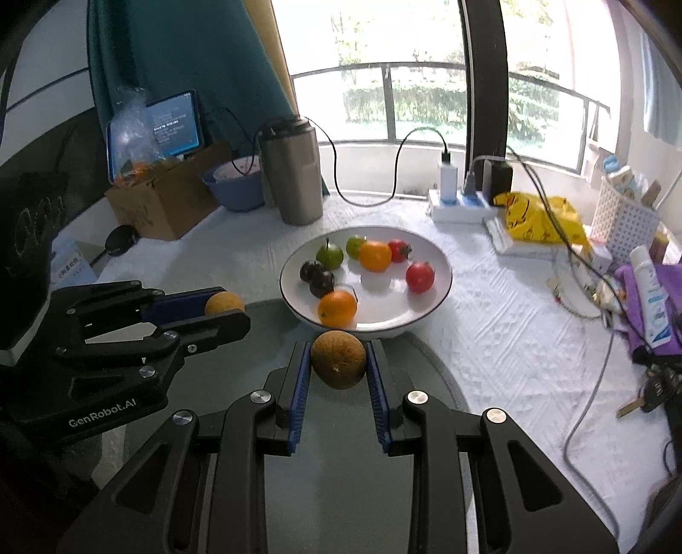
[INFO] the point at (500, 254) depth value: 29.9 centimeters.
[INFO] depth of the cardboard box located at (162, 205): 38.6 centimeters.
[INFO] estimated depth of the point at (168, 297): 13.5 centimeters.
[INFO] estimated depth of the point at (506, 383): 17.4 centimeters.
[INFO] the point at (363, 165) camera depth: 181.8 centimeters.
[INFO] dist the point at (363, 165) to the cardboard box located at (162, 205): 167.7 centimeters.
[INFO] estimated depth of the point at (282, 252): 36.6 centimeters.
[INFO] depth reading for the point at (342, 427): 17.3 centimeters.
